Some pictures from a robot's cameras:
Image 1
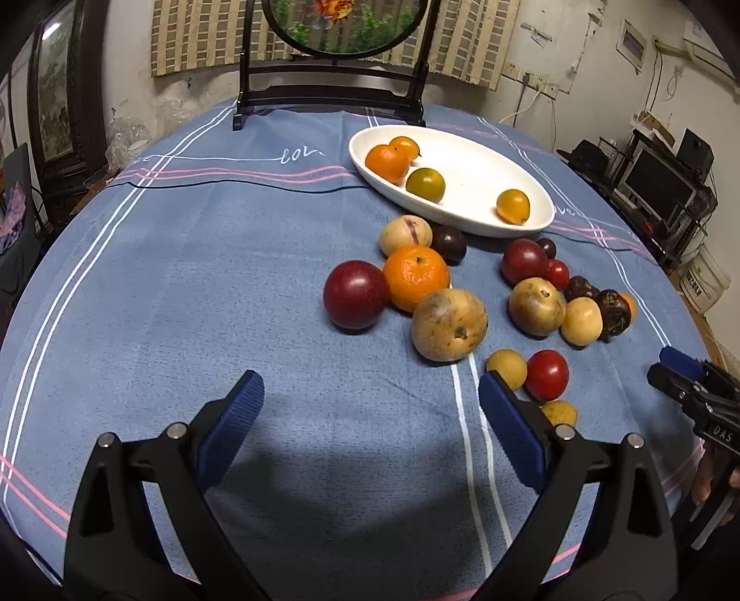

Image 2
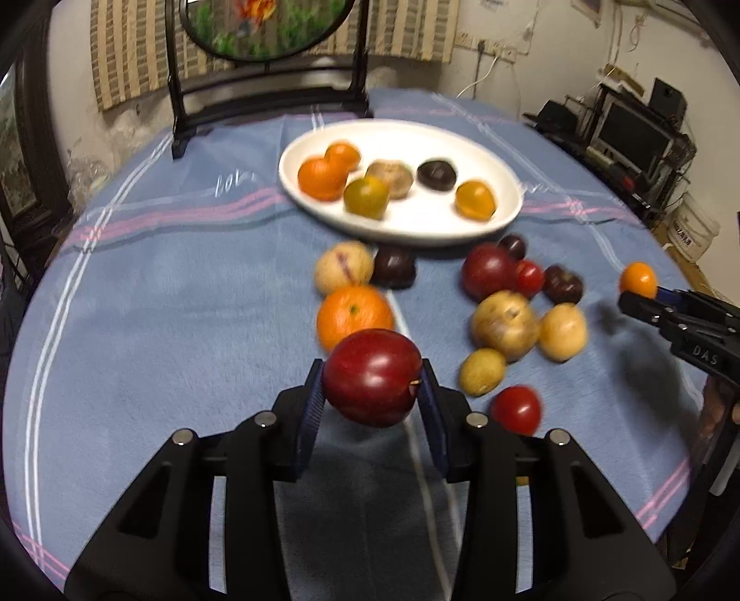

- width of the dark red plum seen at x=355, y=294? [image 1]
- 3.6 cm
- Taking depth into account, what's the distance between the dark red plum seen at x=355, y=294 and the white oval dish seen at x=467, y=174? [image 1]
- 29.0 cm
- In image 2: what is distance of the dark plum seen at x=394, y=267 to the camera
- 19.3 cm
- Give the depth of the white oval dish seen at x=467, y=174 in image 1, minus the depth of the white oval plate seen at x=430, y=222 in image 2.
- 9.7 cm
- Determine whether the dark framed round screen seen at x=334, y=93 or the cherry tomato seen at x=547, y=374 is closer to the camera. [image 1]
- the cherry tomato
